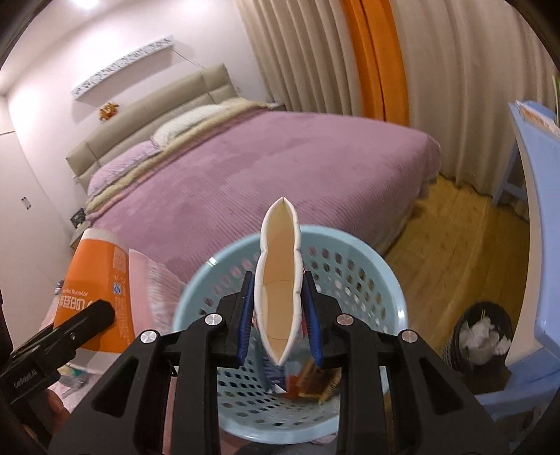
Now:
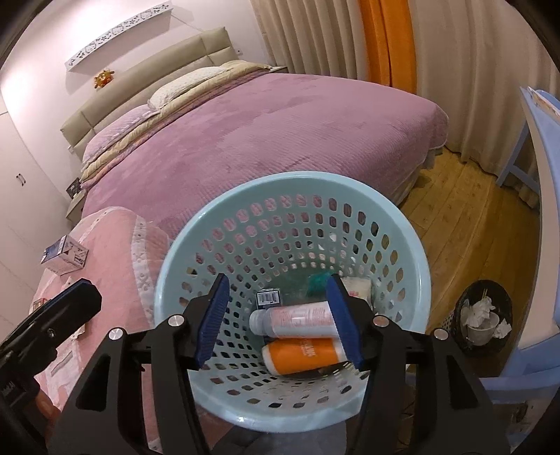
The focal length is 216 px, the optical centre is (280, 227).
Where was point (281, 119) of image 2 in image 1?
[280, 162]
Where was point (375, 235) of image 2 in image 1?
[362, 279]
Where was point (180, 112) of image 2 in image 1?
[182, 151]
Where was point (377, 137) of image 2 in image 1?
[370, 176]
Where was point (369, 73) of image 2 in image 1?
[363, 106]
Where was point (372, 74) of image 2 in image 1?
[366, 106]
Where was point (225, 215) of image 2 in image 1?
[232, 264]
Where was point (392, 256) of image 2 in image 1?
[377, 297]
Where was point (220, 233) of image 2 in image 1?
[227, 279]
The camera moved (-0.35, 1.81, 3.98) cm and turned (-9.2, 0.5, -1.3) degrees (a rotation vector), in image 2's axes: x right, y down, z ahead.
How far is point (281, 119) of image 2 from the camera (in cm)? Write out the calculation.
Same point in image 1: (280, 162)
Lens distortion: too large to triangulate
Depth ≈ 75.4 cm
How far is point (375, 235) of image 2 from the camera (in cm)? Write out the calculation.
Same point in image 1: (362, 279)
Lens distortion: too large to triangulate
Depth ≈ 22.4 cm
